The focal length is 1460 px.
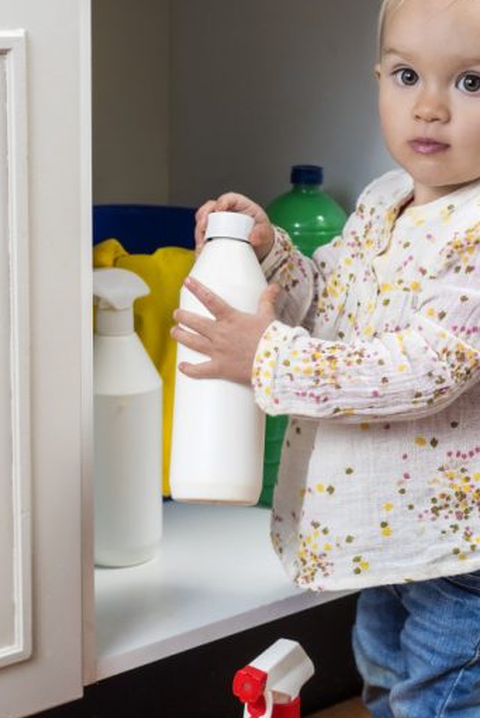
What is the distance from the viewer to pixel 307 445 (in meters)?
1.22

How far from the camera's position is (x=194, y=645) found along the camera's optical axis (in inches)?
50.1

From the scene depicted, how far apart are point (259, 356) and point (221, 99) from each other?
2.27 ft

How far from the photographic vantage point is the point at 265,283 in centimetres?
117

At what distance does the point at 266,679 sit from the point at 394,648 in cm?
24

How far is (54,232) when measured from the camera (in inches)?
42.0

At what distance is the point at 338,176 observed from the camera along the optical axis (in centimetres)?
159

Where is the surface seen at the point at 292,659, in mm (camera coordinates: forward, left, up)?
(1129, -40, -233)

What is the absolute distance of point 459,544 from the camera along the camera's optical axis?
1139mm

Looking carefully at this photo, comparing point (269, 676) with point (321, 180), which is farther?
point (321, 180)

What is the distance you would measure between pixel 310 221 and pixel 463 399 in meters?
0.47

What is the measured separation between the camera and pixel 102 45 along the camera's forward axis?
5.67 feet

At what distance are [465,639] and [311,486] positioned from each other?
18 centimetres

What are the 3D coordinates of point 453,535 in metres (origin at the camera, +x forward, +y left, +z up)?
(1.14, -0.17, -0.14)

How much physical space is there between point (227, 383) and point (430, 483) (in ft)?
0.58

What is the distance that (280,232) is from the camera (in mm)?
1262

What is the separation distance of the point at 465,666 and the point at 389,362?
28 cm

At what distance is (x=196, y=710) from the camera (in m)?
1.38

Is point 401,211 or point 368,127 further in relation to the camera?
point 368,127

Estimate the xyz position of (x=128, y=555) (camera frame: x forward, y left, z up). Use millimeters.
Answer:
(1386, 106, -187)
